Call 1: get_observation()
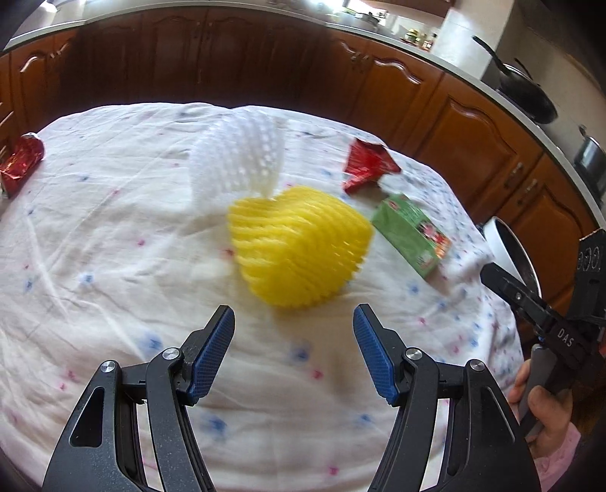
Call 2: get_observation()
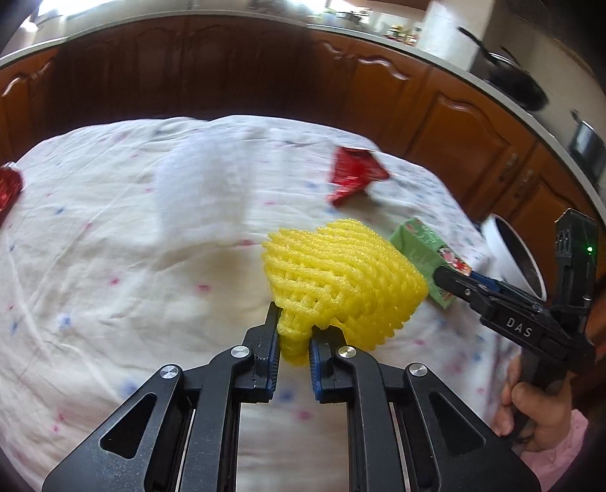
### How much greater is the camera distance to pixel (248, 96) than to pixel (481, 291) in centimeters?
about 107.6 cm

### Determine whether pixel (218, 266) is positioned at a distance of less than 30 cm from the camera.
yes

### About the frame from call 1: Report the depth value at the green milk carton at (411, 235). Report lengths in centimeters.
about 21.2 cm

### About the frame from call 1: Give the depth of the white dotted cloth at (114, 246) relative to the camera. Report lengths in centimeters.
about 14.6 cm

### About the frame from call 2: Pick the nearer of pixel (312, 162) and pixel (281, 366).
pixel (281, 366)

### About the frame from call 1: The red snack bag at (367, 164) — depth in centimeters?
about 24.8 cm

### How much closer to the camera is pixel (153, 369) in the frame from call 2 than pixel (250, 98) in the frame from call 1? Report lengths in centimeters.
113.0 cm

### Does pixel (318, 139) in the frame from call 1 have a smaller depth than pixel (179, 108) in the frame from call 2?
yes

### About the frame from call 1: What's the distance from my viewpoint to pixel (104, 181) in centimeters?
about 17.7 cm

